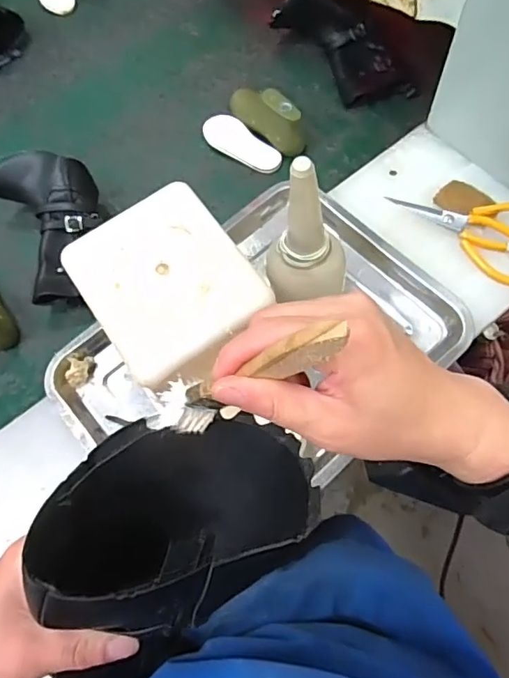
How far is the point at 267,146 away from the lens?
72.8cm

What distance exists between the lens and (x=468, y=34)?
57.3 cm

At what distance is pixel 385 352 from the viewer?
208 mm

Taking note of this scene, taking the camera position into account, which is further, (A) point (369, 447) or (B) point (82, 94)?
(B) point (82, 94)

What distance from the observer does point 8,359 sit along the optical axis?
25.29 inches

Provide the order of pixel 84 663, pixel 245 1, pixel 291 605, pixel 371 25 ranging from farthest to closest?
pixel 245 1, pixel 371 25, pixel 291 605, pixel 84 663

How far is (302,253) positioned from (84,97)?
0.528 meters

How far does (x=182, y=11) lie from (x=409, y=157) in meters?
0.526

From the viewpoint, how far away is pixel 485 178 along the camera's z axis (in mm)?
626

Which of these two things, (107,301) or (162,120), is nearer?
(107,301)

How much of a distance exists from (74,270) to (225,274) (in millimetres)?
128

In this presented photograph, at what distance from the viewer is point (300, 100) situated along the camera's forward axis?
0.742 metres

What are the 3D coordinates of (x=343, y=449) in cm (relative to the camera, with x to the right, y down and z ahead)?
(3.8, 4.7, 22.5)

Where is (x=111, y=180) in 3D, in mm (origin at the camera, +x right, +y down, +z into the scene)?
(-210, -233, 734)

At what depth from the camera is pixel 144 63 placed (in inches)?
32.54

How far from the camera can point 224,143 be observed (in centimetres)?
73.8

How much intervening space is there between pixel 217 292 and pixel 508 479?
24.7 cm

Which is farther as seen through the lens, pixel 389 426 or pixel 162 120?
pixel 162 120

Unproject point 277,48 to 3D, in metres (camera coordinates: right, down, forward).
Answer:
(0.036, -0.468, 0.801)

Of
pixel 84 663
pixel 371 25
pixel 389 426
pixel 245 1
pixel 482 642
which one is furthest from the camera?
pixel 482 642

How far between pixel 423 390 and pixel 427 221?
0.437 metres

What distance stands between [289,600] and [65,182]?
54.5 cm

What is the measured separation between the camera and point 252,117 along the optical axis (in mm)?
725
